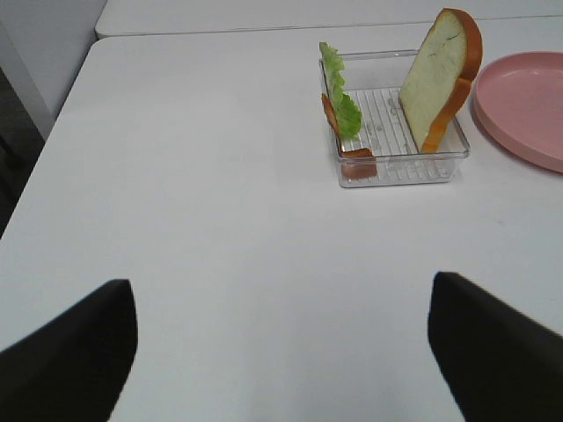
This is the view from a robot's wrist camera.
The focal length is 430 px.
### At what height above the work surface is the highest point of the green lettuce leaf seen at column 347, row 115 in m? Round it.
0.08 meters

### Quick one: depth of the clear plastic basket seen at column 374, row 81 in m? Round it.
0.58 meters

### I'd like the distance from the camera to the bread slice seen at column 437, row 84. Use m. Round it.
0.46 meters

